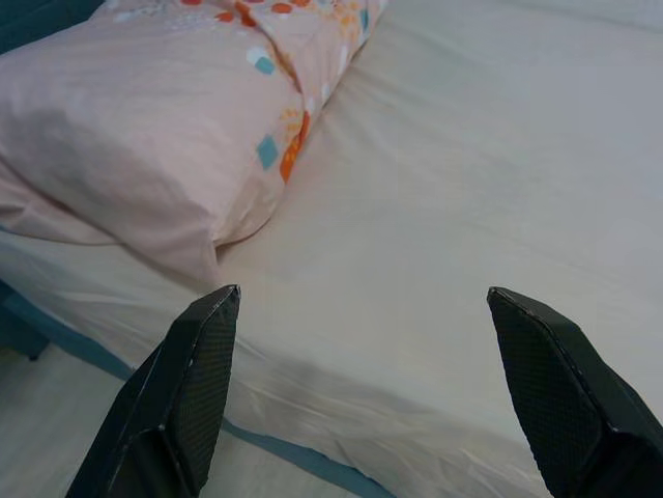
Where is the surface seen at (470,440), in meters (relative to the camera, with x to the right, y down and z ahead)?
(0.108, 0.165, 0.325)

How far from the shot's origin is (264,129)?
1.378 feet

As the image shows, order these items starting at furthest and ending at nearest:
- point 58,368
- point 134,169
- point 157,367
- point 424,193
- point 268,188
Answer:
point 58,368
point 424,193
point 268,188
point 134,169
point 157,367

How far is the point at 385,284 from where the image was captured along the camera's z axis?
0.400 m

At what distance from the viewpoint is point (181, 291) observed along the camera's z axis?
1.326ft

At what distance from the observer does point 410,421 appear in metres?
0.341

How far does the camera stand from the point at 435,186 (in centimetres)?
48.4

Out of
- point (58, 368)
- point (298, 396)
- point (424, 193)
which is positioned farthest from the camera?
point (58, 368)

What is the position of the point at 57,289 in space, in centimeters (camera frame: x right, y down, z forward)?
(-32.6, 6.2, 46.2)

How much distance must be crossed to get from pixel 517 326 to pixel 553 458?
0.092 feet

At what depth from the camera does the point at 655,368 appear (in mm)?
348

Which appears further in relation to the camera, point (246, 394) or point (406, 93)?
point (406, 93)

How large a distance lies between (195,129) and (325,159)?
17.8 centimetres

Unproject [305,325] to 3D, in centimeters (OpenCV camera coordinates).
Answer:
(-3.0, 8.2, 37.9)

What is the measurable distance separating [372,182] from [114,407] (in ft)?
1.423

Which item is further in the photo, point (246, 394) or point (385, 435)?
point (246, 394)

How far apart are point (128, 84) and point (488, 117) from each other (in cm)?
45.4

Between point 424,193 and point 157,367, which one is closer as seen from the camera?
point 157,367

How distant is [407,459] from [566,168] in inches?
15.51

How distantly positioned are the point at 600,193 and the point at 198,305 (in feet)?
1.731

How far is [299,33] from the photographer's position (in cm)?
52.7

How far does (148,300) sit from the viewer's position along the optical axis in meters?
0.412

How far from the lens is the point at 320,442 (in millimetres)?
431
